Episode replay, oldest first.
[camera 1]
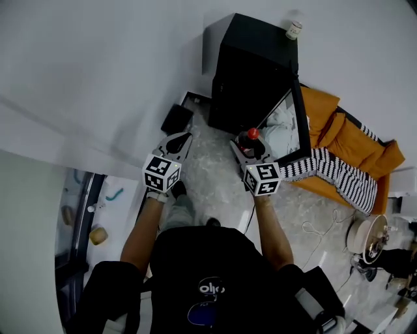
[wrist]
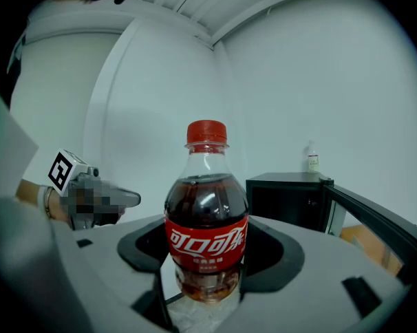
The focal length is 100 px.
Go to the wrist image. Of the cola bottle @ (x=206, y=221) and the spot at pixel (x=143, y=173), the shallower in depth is the cola bottle @ (x=206, y=221).
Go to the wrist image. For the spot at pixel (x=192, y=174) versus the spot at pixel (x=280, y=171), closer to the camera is the spot at pixel (x=192, y=174).
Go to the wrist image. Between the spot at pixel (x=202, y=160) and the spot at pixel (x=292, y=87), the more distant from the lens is the spot at pixel (x=292, y=87).
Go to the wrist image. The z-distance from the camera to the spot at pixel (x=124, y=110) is 43.9 cm.
